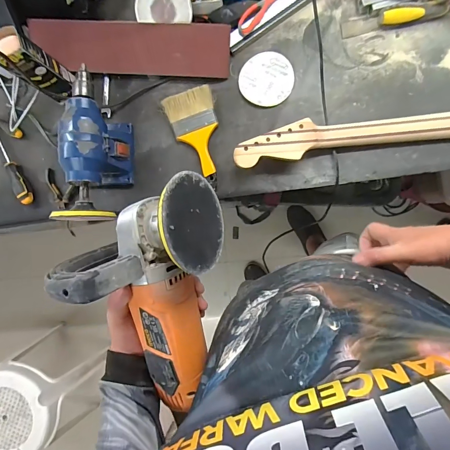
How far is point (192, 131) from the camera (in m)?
0.681
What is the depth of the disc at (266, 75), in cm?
68.1
